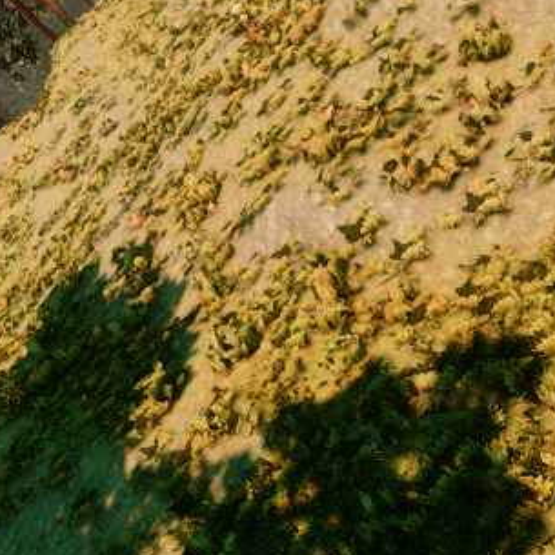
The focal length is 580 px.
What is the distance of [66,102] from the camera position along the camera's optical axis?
64.3ft

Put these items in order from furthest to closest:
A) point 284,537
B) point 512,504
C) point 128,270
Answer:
1. point 128,270
2. point 284,537
3. point 512,504

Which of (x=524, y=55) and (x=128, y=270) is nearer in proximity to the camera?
(x=524, y=55)

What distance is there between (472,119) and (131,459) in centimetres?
599

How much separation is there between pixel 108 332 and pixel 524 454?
719 centimetres

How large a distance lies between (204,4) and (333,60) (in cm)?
988

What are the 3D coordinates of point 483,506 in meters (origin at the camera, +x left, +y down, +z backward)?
(-1.70, 1.90, -4.55)

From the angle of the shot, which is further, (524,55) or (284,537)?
(524,55)

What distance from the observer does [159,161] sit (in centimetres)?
1342

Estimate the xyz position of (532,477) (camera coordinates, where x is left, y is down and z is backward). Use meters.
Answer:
(-1.99, 1.58, -4.37)

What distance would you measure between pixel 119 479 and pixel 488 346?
4682 mm

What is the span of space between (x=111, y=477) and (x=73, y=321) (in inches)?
192

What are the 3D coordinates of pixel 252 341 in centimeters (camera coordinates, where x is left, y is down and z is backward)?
(33, 85, -735)

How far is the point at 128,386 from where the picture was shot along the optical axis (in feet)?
27.1

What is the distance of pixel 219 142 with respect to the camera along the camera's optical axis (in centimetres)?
1144

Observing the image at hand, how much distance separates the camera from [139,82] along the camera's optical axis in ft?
59.7

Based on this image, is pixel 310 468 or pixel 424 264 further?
pixel 424 264

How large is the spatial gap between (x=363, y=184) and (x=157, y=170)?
6.39 meters

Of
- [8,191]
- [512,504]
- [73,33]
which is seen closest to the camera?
[512,504]

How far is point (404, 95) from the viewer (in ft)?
28.1

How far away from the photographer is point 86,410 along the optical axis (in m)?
8.48

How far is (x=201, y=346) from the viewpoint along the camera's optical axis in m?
8.16

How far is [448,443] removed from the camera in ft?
16.6
